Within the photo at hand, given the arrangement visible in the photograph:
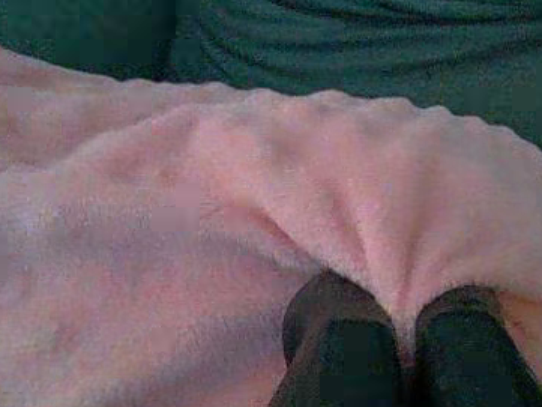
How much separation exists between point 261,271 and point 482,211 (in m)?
0.040

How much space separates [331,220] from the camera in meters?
0.098

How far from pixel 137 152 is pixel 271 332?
0.173 ft

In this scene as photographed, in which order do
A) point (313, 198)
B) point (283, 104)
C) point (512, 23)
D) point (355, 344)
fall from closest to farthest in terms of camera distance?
point (355, 344), point (313, 198), point (283, 104), point (512, 23)

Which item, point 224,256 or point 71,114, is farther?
point 71,114

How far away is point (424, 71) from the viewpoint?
0.603 m

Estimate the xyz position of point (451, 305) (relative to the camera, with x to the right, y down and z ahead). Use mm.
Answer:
(24, 14, 78)

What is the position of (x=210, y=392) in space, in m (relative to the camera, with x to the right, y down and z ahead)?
(-0.009, 0.030, 0.096)

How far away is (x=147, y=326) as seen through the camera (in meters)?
0.105

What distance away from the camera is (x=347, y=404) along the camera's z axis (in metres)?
0.061

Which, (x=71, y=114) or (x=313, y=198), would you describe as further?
(x=71, y=114)

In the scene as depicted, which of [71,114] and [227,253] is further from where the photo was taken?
[71,114]

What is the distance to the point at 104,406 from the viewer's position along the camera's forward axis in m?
0.092

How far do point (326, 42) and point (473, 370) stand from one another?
58.9 centimetres

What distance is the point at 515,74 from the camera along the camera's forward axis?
0.585 meters

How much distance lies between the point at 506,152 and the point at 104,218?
0.086 m

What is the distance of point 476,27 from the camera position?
1.898 feet

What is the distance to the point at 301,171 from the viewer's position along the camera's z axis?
0.355 ft

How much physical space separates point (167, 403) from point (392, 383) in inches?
1.70

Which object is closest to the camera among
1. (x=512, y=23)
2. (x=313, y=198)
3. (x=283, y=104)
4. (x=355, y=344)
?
(x=355, y=344)

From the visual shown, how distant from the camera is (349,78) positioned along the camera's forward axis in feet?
2.057

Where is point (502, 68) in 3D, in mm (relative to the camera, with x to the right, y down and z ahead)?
(231, -135, 587)

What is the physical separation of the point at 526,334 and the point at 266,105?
0.245ft
